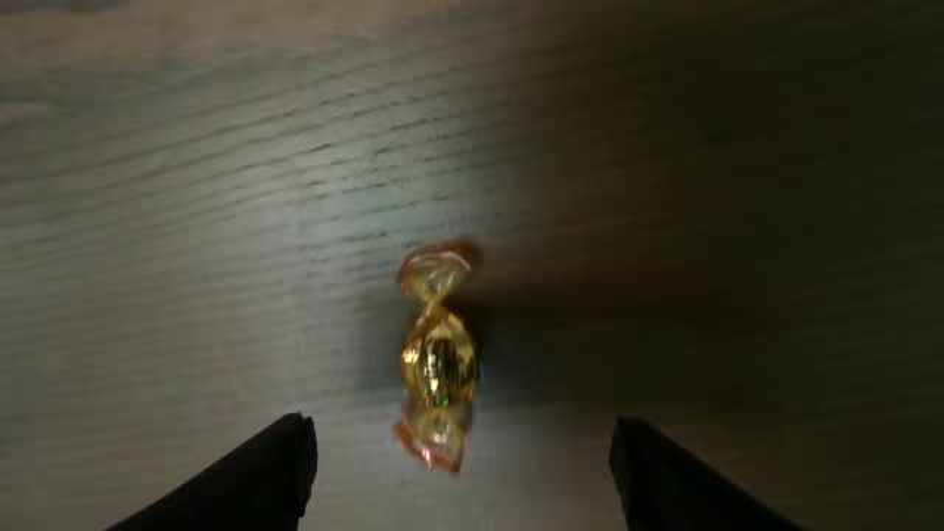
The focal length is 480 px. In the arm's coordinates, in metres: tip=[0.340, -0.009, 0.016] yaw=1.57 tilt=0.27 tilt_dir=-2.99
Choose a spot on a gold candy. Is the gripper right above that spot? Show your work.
Gold candy: at (437, 359)
Spot straight below the gripper: (475, 369)
Error right in the image ≈ -0.010 m
Error up in the image ≈ 0.004 m
Image right, in the arm's axes = (cos(yaw), sin(yaw)) = (cos(1.57), sin(1.57)) = (0.001, 1.000)
Image up, in the arm's axes = (-sin(yaw), cos(yaw)) = (-1.000, 0.001)
Move = error right · image right + error up · image up = -0.010 · (0.001, 1.000) + 0.004 · (-1.000, 0.001) = (-0.004, -0.010) m
Goal = tip + move = (0.340, -0.009) + (-0.004, -0.010) = (0.336, -0.019) m
Length of the move = √((-0.004)² + (-0.010)²) = 0.011 m
Lined up (within 0.02 m)? 0.011 < 0.02, so yes
